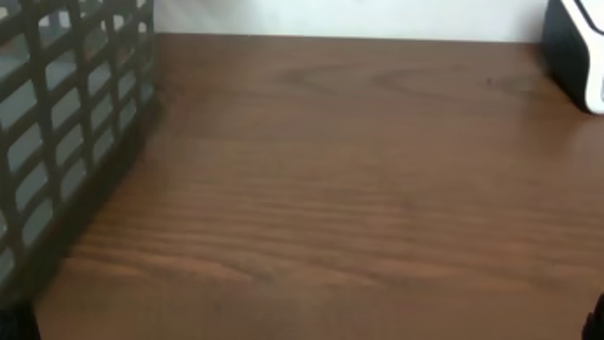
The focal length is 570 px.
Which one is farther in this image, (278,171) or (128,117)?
(278,171)

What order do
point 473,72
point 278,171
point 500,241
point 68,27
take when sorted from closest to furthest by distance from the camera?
point 68,27 → point 500,241 → point 278,171 → point 473,72

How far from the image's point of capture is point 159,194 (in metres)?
0.392

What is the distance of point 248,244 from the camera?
0.352m

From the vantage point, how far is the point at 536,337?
0.296 m

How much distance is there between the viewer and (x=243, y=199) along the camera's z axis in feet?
1.267

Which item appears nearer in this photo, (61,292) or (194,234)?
(61,292)

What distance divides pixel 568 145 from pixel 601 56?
0.079 m

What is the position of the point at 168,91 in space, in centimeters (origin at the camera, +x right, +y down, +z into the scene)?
(-12.0, -7.1, 50.8)

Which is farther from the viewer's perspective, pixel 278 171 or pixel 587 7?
pixel 587 7

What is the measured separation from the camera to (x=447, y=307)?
312 mm

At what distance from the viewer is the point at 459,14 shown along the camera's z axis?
0.590 metres

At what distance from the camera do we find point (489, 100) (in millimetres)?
497

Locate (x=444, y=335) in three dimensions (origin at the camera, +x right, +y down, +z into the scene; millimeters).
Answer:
(73, 85, 297)

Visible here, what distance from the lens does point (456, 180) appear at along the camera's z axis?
0.403 m

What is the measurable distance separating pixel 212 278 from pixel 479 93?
30.7 centimetres

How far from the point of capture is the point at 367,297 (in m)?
0.319

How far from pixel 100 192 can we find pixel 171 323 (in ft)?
0.379

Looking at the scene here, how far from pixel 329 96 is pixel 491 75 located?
162 mm

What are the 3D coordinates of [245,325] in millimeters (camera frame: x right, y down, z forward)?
(-30, 81, 303)

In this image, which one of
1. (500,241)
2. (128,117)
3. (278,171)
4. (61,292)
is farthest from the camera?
(278,171)

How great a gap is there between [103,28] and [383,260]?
0.210m

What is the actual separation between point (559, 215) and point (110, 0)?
312mm
